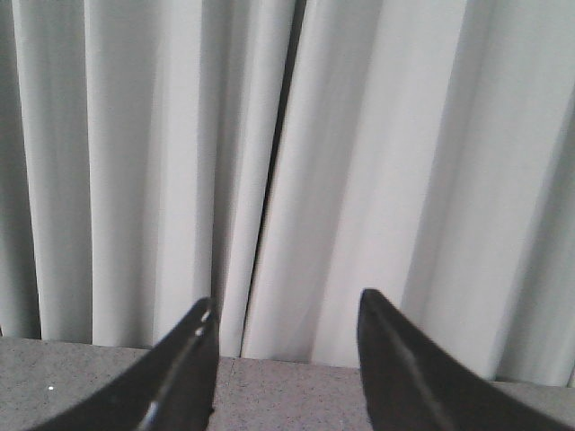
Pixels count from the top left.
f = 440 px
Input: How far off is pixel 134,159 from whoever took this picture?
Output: 25.3 inches
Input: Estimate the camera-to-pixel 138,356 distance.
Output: 27.4 inches
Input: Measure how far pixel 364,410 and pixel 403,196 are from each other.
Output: 12.2 inches
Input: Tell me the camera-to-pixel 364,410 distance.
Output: 24.8 inches
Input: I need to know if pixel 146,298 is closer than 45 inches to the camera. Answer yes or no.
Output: Yes
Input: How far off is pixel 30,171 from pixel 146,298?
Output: 10.1 inches
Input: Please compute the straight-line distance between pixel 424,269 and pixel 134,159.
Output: 18.3 inches
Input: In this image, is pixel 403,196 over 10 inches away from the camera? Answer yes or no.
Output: Yes
